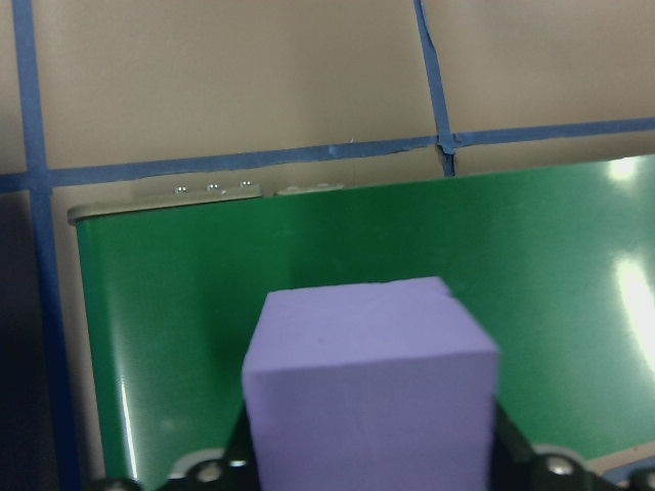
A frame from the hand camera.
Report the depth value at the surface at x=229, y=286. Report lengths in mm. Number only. 202
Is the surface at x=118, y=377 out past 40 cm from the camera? No
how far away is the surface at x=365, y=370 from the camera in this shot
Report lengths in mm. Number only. 114
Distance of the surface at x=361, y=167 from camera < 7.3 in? No
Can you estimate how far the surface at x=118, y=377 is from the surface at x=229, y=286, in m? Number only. 0.056
